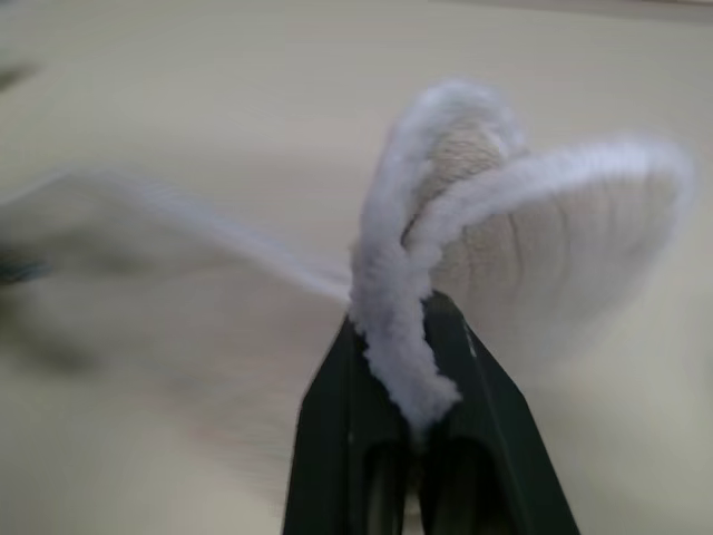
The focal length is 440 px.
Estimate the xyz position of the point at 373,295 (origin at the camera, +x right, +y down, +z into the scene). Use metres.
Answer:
(0.004, 0.004, 0.068)

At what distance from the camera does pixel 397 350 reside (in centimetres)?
6.3

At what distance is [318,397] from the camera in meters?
0.061

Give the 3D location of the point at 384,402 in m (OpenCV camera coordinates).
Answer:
(0.005, 0.018, 0.059)

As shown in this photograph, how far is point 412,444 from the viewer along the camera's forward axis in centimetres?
6.1

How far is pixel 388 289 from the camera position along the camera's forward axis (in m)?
0.067

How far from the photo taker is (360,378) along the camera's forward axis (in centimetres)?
6.2

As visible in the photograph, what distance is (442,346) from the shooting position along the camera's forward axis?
65 millimetres

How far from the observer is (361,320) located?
0.222 ft

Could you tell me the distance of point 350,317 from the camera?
6.9 cm

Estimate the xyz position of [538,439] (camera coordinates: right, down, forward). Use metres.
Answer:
(0.025, 0.023, 0.058)

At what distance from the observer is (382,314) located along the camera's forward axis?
67 mm
